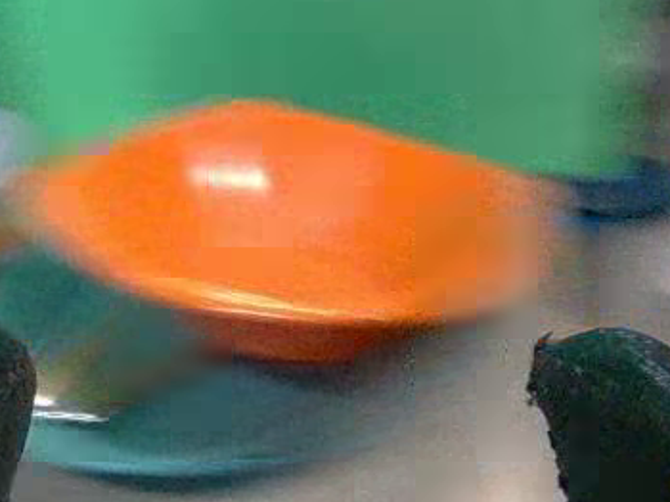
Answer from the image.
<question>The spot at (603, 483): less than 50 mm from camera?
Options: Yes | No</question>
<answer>No</answer>
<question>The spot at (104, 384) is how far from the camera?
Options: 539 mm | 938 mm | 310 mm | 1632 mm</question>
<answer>310 mm</answer>
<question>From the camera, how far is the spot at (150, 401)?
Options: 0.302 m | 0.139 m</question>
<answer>0.302 m</answer>
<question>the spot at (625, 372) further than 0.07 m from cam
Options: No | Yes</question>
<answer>Yes</answer>
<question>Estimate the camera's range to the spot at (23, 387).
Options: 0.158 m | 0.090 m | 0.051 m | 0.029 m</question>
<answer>0.090 m</answer>
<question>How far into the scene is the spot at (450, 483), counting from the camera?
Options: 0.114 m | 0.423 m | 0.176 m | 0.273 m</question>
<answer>0.273 m</answer>
